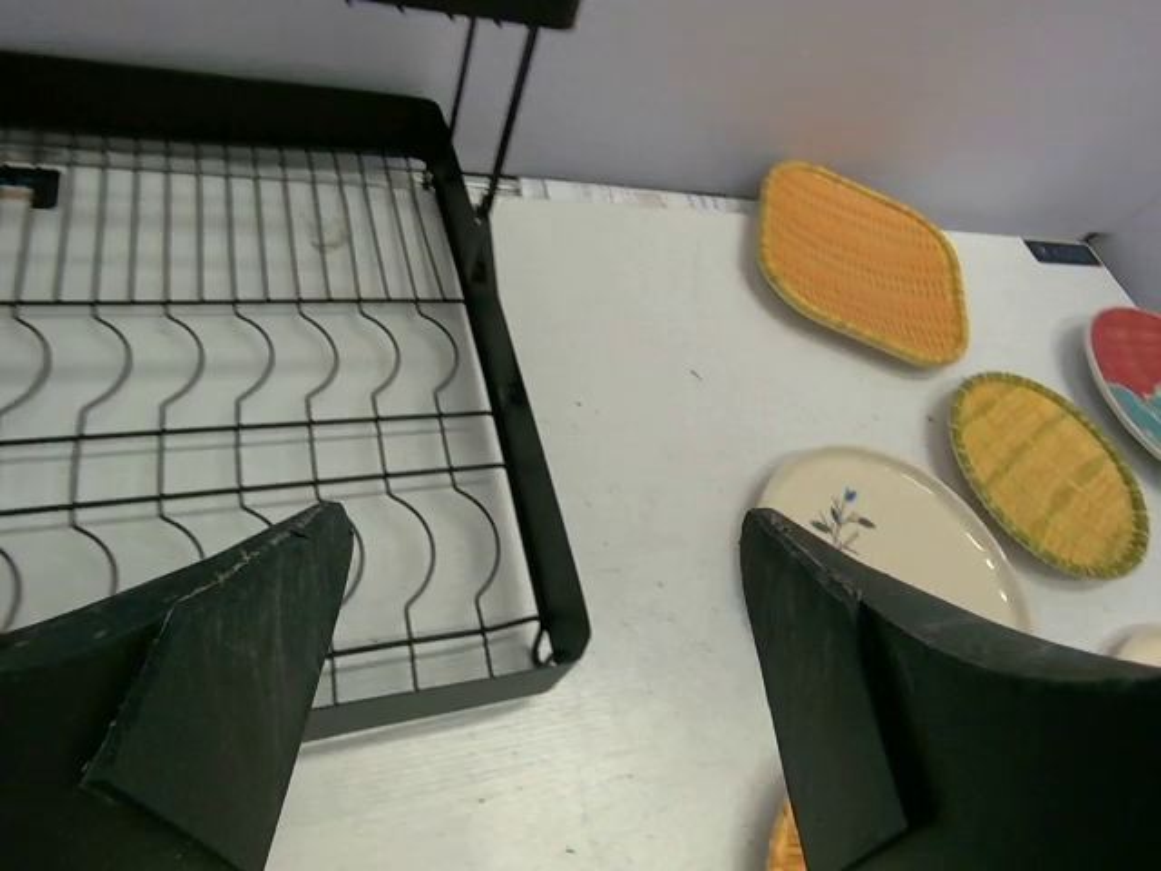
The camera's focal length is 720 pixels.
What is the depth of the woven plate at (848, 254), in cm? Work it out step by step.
Actual size ≈ 19.9 cm
Opposite edges: (761, 217), (965, 311)
Apparent size = √((965 − 761)² + (311 − 217)²) = 225 px
Distance = focal length × actual size / apparent size = 720 × 19.9 / 225 = 63.7 cm
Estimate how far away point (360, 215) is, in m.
0.486
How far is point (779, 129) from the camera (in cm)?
60.3
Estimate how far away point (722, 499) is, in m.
0.459
